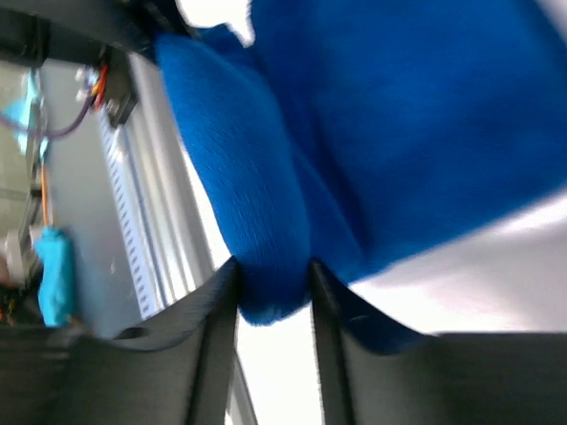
For this image, is the camera closer to the spot at column 448, row 158 or not, when compared with the spot at column 71, row 112? Format: JSON
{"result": true}

Quick one: the spot at column 80, row 261 or the spot at column 235, row 286, which is farther out from the camera? Format: JSON
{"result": "spot at column 80, row 261"}

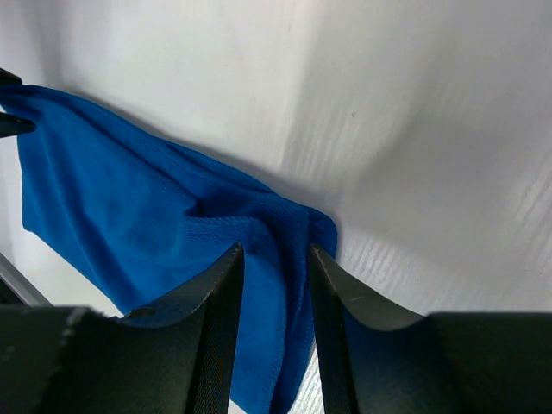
For this image, is the camera closer to the spot at column 488, row 289 or not, when compared with the spot at column 137, row 275? Format: JSON
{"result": true}

Quick one: the spot at column 185, row 212 or the spot at column 494, row 272, which is farther out from the camera? Format: JSON
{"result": "spot at column 185, row 212"}

